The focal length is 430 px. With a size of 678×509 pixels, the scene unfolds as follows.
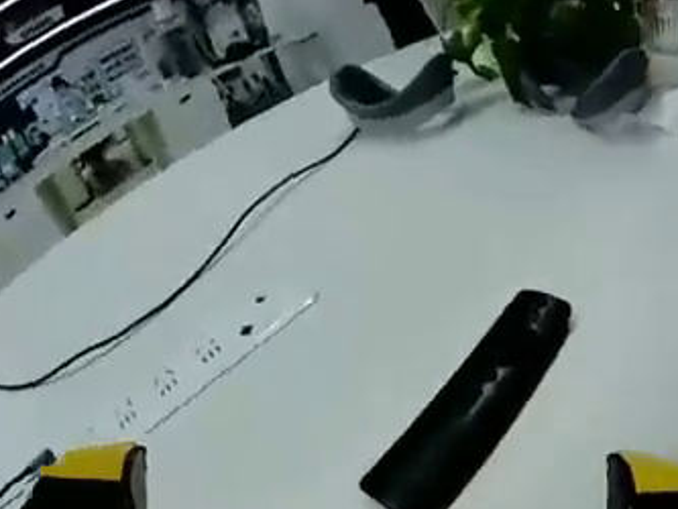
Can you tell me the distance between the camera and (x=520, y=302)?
0.237 metres

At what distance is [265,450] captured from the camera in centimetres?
23.2

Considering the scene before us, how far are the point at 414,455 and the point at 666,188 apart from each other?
0.295m

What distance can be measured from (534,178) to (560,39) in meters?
0.204

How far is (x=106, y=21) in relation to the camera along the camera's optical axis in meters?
3.198

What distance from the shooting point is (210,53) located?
87.19 inches

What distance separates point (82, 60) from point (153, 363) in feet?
13.626

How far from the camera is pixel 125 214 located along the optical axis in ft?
2.237

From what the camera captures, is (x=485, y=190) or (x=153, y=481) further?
(x=485, y=190)

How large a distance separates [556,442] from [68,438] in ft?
1.173

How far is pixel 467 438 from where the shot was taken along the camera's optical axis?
0.188 meters

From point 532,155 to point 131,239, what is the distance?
53.8cm

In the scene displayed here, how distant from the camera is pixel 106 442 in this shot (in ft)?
0.891

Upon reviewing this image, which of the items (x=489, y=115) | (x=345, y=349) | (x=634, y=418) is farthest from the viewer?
(x=489, y=115)

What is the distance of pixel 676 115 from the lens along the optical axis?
0.325 meters

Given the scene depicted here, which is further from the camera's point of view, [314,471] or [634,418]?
[314,471]

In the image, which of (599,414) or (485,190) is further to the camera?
(485,190)

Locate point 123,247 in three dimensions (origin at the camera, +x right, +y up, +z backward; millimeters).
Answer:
(-312, 8, -566)

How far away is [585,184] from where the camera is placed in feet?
1.068

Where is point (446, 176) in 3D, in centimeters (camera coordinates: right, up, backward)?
(10.7, 7.8, -41.4)

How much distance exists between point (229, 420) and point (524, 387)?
7.13 inches

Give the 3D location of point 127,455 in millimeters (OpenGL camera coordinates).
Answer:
(-57, -53, -95)

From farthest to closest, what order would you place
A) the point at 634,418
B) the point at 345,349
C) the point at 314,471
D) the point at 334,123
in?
1. the point at 334,123
2. the point at 345,349
3. the point at 314,471
4. the point at 634,418
